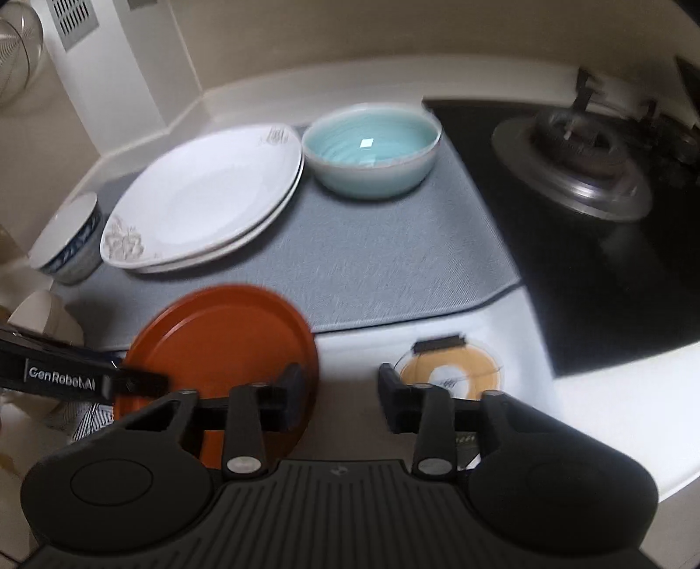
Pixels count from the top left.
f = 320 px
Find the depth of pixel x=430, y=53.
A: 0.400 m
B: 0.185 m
A
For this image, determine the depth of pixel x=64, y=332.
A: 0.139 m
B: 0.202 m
B
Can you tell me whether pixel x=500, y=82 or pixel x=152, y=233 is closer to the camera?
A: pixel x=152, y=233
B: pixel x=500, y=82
A
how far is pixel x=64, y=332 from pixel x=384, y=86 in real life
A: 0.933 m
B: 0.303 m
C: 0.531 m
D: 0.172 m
C
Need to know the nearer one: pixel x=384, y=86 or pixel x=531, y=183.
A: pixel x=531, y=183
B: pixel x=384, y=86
A
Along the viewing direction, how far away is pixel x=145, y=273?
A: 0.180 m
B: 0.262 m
B
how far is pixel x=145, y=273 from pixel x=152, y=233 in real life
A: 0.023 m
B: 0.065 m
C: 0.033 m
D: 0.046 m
D
